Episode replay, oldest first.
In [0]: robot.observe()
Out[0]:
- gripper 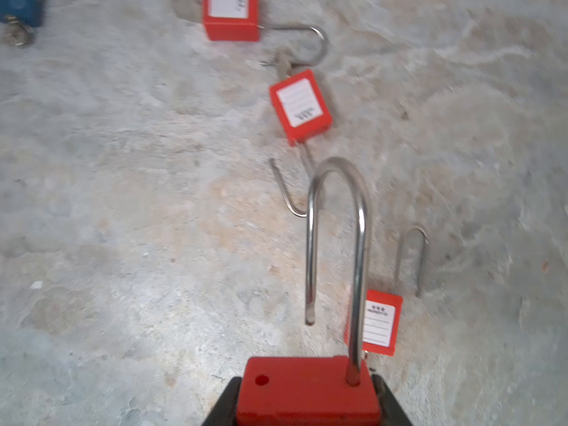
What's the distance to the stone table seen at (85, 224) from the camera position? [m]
Approx. 0.256 metres
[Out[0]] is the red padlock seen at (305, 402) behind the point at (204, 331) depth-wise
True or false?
False
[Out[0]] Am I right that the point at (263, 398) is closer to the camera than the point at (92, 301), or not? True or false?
True
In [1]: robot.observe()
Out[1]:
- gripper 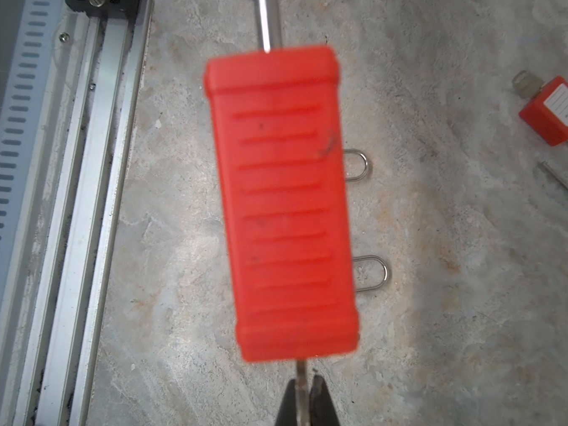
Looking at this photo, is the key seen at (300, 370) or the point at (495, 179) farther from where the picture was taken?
The point at (495, 179)
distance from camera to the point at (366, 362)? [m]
Approx. 0.243 metres
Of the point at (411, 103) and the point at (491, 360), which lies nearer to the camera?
The point at (491, 360)
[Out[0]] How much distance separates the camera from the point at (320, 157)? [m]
Approx. 0.255 metres
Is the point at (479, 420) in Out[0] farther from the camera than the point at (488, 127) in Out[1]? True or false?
False
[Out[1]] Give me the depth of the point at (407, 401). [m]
Approx. 0.234 metres
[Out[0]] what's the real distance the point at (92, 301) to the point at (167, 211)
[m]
Approx. 0.095 metres
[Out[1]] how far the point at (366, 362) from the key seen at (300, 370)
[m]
Approx. 0.194 metres
